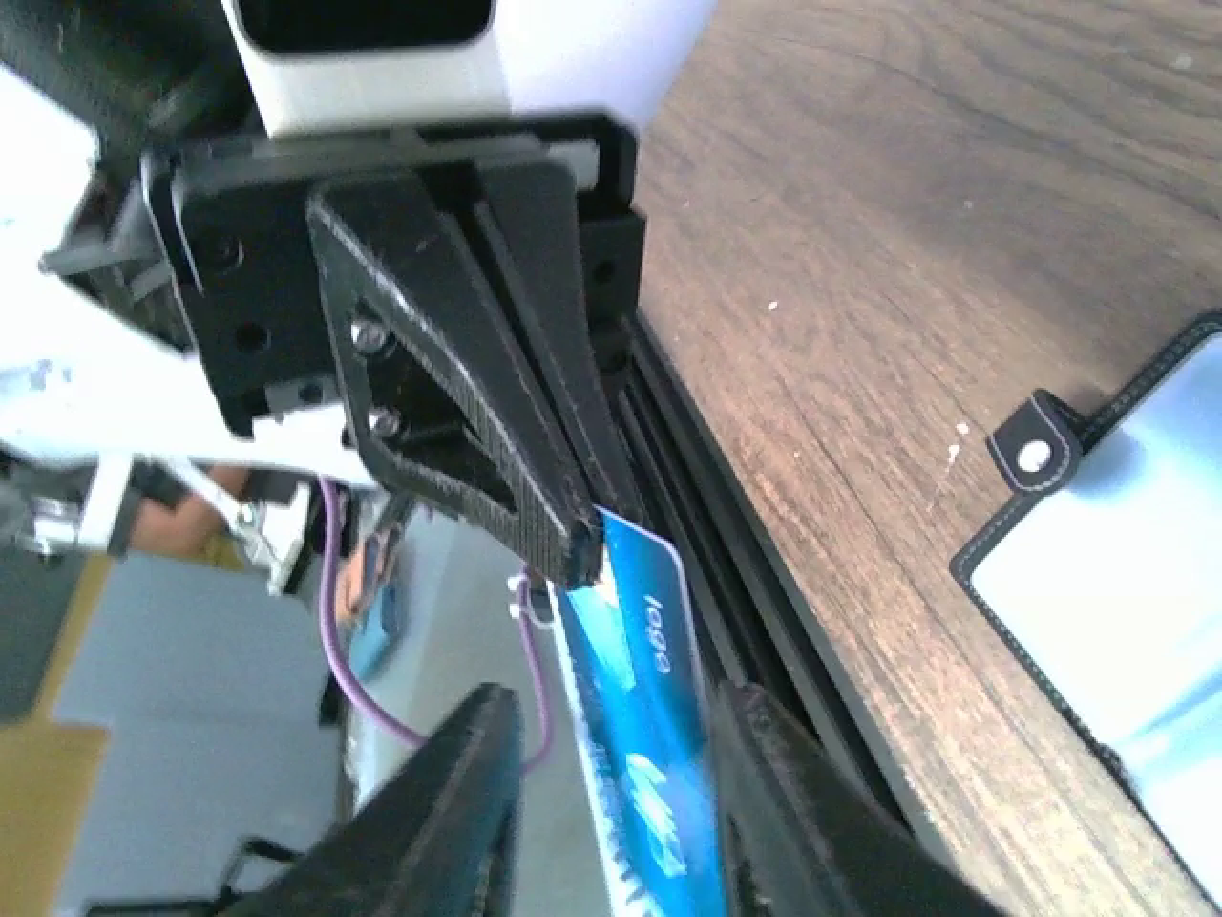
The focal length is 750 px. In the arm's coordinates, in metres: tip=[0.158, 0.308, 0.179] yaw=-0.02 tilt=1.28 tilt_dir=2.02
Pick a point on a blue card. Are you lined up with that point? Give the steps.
Blue card: pixel (625, 629)
Where the gripper would land if lowered vertically: (1198, 827)
Gap right in the picture ≈ -0.010 m
Gap up in the picture ≈ 0.018 m
Picture right, in the arm's axes = (cos(yaw), sin(yaw)) = (cos(-0.02), sin(-0.02)) = (1.000, -0.020)
Picture up, in the arm's axes = (-sin(yaw), cos(yaw)) = (0.020, 1.000)
Move = gap right * picture right + gap up * picture up = -0.010 * (1.000, -0.020) + 0.018 * (0.020, 1.000) = (-0.010, 0.018) m
Target = tip + move = (0.158, 0.308) + (-0.010, 0.018) = (0.148, 0.326) m
Distance to move = sqrt((-0.010)^2 + 0.018^2) = 0.021 m
Lined up (within 0.02 m)? 0.021 >= 0.02, so no
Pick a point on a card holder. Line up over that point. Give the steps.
Card holder: pixel (1089, 574)
Where the gripper would land if lowered vertically: (1198, 827)
Gap right in the picture ≈ -0.003 m
Gap up in the picture ≈ 0.063 m
Picture right, in the arm's axes = (cos(yaw), sin(yaw)) = (cos(-0.02), sin(-0.02)) = (1.000, -0.020)
Picture up, in the arm's axes = (-sin(yaw), cos(yaw)) = (0.020, 1.000)
Move = gap right * picture right + gap up * picture up = -0.003 * (1.000, -0.020) + 0.063 * (0.020, 1.000) = (-0.002, 0.063) m
Target = tip + move = (0.158, 0.308) + (-0.002, 0.063) = (0.156, 0.371) m
Distance to move = sqrt((-0.002)^2 + 0.063^2) = 0.063 m
Already lined up (within 0.02 m)? 0.063 >= 0.02, so no
